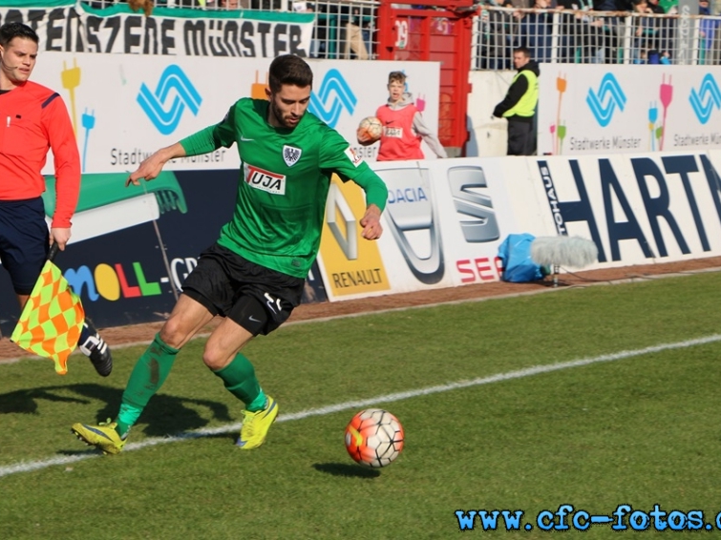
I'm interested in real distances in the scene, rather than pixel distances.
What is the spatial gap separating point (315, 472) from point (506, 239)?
8.09 meters

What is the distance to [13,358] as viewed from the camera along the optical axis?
9.57 metres

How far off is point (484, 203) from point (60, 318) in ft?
24.8

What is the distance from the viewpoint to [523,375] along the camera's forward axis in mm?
9081

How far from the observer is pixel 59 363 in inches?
284

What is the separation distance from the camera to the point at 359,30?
17.9 metres

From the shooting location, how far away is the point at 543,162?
14.8 m

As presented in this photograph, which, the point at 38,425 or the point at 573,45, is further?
the point at 573,45

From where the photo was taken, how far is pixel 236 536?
5491 millimetres

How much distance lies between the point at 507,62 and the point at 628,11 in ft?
10.9

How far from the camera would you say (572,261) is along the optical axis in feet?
43.9

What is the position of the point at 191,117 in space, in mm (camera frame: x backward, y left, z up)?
(-15197, 2096, 1889)

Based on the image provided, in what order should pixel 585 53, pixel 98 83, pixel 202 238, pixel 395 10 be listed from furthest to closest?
pixel 585 53 > pixel 395 10 > pixel 98 83 > pixel 202 238

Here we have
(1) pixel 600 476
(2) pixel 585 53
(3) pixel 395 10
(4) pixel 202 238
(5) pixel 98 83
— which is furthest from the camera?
(2) pixel 585 53

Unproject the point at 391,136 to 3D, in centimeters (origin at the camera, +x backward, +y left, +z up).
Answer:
(-1549, -39, 168)

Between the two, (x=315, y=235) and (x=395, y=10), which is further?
(x=395, y=10)

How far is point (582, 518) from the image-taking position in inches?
228

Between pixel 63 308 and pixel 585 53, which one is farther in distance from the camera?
pixel 585 53

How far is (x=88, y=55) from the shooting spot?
45.3 feet

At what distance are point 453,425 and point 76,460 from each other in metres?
2.31

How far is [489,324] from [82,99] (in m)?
5.55

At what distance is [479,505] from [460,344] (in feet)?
14.4

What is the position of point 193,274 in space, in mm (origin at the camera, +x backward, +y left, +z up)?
(-6748, 920, -24)
